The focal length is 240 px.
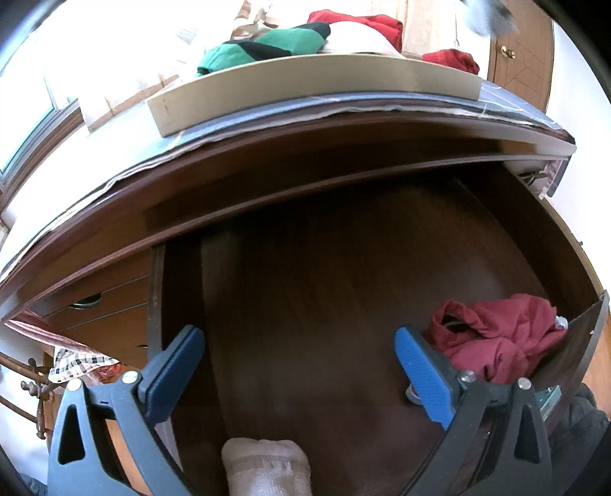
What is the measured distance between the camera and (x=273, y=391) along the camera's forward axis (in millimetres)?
166

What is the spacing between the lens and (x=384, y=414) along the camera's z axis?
0.478 feet

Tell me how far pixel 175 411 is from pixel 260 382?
0.083 m

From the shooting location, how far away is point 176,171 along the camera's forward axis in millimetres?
102

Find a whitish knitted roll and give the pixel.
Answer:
(267, 469)

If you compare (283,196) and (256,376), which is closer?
(283,196)

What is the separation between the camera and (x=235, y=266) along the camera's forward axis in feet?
0.787

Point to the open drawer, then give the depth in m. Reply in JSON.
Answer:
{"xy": [343, 286], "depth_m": 0.216}

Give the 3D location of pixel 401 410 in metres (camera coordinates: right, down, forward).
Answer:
(0.082, 0.119, 0.145)

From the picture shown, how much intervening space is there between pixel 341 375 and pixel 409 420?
0.072 m

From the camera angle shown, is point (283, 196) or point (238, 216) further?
point (238, 216)

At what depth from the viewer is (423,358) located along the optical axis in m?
0.076

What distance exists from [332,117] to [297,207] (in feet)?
0.572

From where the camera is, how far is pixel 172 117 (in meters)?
0.114

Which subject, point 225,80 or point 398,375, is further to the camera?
point 398,375

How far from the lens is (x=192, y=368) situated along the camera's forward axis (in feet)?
0.307

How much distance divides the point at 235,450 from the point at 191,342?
9.5cm

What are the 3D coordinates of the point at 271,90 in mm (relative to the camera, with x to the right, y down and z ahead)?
(-18, -111, 122)

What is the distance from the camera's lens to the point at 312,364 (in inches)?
6.97

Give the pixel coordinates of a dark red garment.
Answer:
(496, 336)
